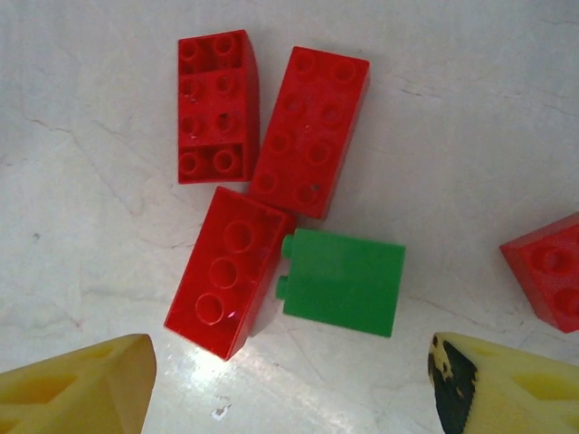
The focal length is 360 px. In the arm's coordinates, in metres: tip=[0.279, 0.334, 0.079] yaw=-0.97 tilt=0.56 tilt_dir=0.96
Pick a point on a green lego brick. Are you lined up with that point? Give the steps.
Green lego brick: at (342, 280)
Spot straight below the gripper: (311, 323)
Gap right in the image ≈ 0.012 m
Gap up in the image ≈ 0.015 m
Image right, in the arm's axes = (cos(yaw), sin(yaw)) = (cos(-0.97), sin(-0.97)) = (0.565, -0.825)
Image up, in the arm's axes = (-sin(yaw), cos(yaw)) = (0.825, 0.565)
Move = gap right × image right + gap up × image up = 0.012 × (0.565, -0.825) + 0.015 × (0.825, 0.565) = (0.019, -0.001) m
Goal = tip + move = (0.279, 0.334) + (0.019, -0.001) = (0.298, 0.333) m
Distance to move = √(0.019² + (-0.001)²) = 0.019 m
Lined up (within 0.02 m)? 0.019 < 0.02, so yes
